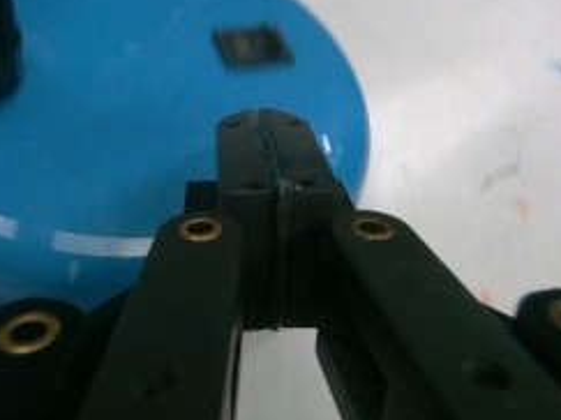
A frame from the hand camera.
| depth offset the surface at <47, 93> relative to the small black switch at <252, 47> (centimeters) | -2.9 |
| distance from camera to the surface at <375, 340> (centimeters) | 6.3 |
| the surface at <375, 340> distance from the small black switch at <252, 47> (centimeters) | 10.7 |
